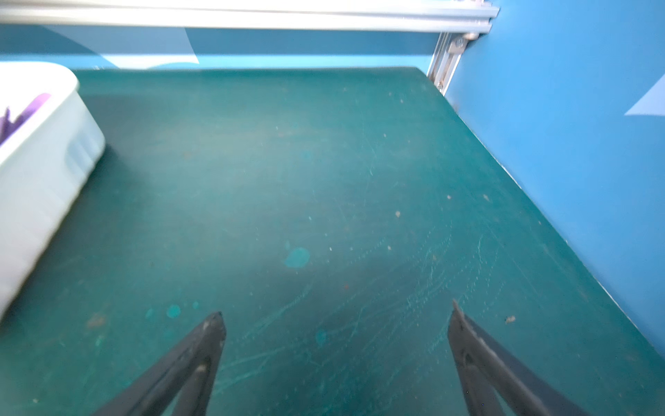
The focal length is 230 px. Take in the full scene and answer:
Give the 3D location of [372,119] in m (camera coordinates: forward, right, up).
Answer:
(0.310, 0.054, 0.097)

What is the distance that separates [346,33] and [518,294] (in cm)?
40.0

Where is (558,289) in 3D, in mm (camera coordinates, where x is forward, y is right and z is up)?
(183, 178, -67)

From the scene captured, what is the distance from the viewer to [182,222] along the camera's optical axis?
195 millimetres

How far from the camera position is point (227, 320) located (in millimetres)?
153

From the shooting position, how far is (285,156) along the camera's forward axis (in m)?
0.254

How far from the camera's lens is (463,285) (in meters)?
0.179

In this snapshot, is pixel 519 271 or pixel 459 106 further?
pixel 459 106

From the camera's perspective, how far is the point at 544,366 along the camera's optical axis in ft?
0.491

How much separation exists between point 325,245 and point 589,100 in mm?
316

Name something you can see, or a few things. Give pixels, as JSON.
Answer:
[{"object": "white box", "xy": [36, 173]}]

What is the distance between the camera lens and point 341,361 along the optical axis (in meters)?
0.143

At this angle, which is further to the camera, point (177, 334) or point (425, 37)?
point (425, 37)

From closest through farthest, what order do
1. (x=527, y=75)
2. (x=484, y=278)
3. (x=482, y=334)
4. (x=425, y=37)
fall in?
1. (x=482, y=334)
2. (x=484, y=278)
3. (x=527, y=75)
4. (x=425, y=37)

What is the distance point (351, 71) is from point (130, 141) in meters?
0.323

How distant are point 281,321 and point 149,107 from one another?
296 millimetres

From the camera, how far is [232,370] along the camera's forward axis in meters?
0.137

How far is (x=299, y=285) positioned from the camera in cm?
17.0
